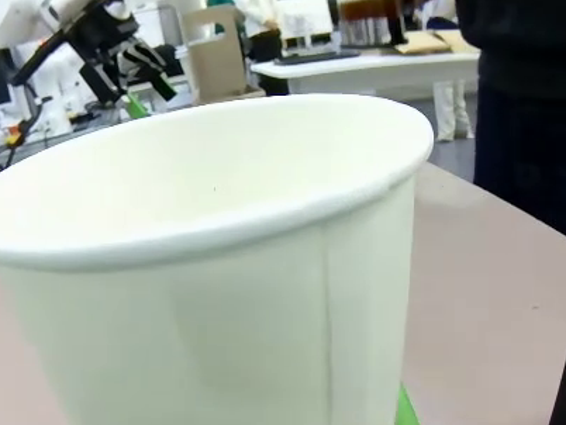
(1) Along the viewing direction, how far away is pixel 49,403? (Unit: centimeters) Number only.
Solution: 27
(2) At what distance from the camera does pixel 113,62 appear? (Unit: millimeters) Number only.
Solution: 653
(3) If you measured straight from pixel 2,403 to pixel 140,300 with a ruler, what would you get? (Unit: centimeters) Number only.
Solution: 28
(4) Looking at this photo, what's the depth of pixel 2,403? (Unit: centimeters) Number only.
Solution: 27
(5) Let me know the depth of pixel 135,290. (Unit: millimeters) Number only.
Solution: 59
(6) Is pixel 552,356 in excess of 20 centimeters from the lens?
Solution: Yep.
